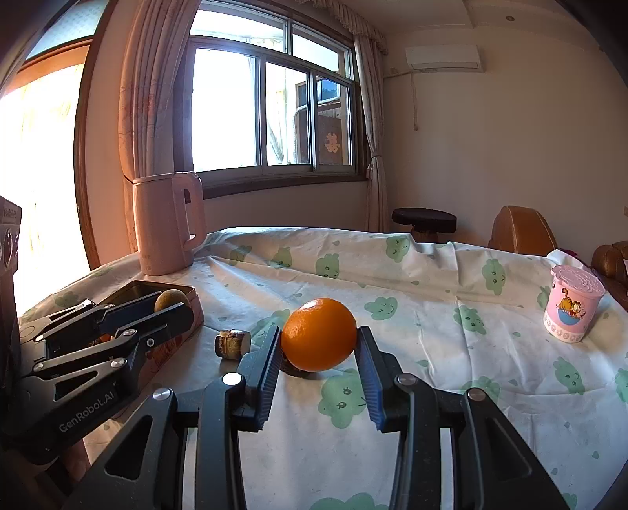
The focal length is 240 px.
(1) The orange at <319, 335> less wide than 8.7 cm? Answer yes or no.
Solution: Yes.
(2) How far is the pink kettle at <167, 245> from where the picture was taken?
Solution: Approximately 43.9 cm.
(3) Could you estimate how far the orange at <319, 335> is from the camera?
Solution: Approximately 10.7 cm.
